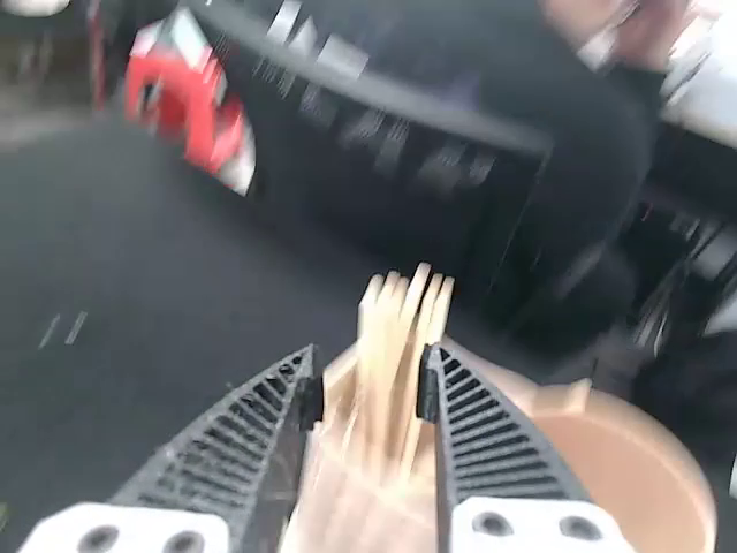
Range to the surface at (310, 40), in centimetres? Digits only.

48.9

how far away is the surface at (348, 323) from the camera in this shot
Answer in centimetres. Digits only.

44.3

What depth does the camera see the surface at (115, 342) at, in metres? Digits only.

0.387

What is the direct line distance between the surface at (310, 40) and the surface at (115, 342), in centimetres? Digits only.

31.5

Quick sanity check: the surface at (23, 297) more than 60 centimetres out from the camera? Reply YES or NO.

NO

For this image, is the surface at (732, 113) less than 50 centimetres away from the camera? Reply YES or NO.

NO

